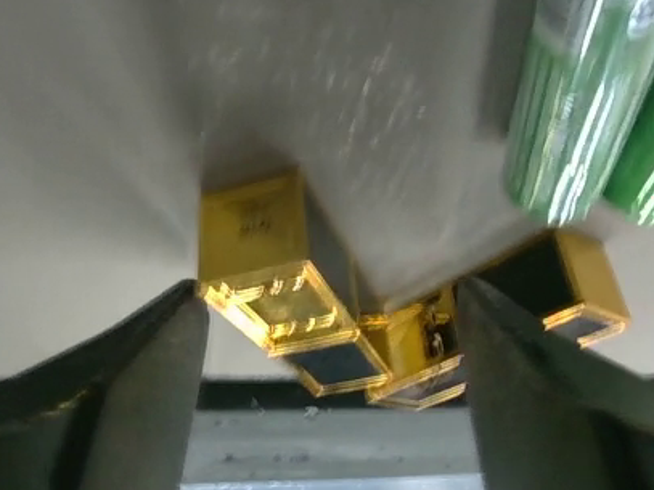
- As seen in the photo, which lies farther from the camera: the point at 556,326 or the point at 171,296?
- I'd go with the point at 556,326.
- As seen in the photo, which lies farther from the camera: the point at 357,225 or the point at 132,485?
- I'd go with the point at 357,225.
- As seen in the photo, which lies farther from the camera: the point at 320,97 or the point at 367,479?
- I'd go with the point at 367,479.
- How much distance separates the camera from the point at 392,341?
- The camera is 18.5 centimetres from the point at 392,341.
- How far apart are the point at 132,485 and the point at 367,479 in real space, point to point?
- My estimate is 29.9 centimetres.
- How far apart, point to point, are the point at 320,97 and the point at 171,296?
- Somewhere around 5.1 centimetres.
